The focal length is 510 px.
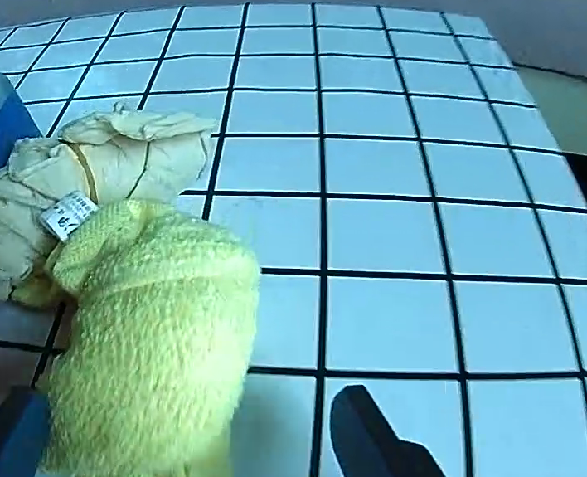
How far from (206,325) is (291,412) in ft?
0.156

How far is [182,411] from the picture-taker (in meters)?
0.105

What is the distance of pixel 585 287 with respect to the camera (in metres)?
0.173

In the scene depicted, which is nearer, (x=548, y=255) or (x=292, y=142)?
(x=548, y=255)

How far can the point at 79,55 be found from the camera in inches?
11.39

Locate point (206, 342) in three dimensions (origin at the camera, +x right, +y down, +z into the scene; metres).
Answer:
(-0.019, 0.023, 0.111)

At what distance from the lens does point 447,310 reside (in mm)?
166

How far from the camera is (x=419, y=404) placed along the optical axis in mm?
144

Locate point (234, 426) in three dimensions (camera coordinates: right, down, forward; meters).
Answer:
(-0.016, 0.054, 0.139)

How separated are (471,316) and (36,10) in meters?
0.420

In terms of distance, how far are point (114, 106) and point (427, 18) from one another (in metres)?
0.214

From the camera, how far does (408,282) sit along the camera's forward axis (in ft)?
0.570

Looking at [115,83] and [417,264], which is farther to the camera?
[115,83]

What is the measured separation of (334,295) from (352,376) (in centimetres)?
3.0

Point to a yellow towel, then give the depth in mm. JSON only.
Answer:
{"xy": [157, 347], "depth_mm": 107}

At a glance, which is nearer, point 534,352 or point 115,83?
point 534,352

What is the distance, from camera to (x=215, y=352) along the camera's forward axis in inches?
4.37

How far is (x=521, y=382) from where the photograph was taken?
0.484 ft
